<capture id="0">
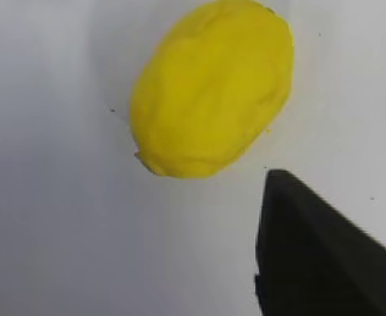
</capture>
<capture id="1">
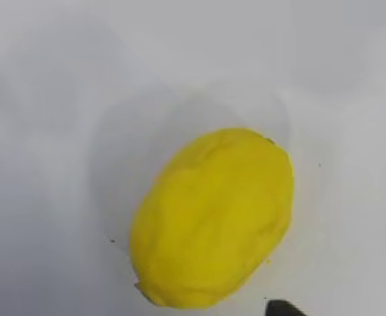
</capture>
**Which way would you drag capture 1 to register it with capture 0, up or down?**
Up.

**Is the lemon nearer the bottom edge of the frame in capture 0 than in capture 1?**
No.

